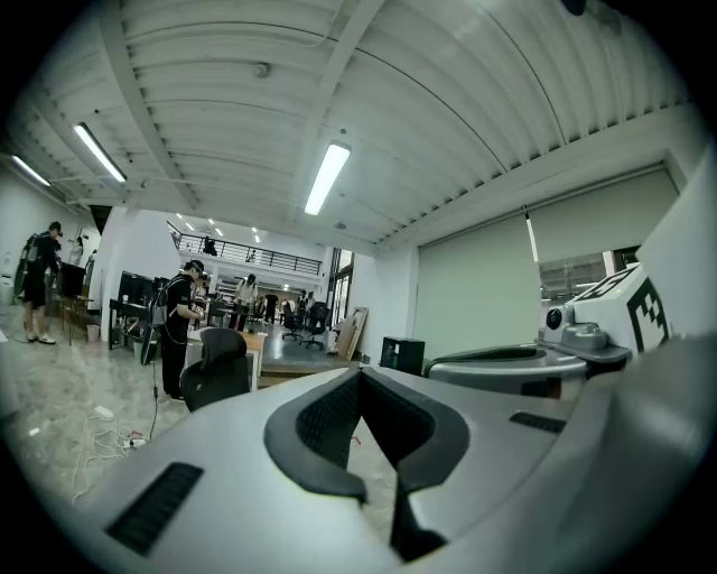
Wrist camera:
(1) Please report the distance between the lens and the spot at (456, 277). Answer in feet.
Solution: 7.5 feet
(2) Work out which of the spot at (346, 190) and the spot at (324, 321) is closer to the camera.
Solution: the spot at (346, 190)
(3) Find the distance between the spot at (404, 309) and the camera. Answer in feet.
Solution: 9.4 feet
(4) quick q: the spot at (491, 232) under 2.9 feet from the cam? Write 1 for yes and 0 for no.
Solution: 0
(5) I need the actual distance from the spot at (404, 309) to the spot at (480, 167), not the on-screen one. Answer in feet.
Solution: 7.7 feet
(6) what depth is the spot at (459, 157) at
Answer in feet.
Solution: 4.6 feet
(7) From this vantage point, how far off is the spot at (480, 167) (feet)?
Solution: 4.7 feet
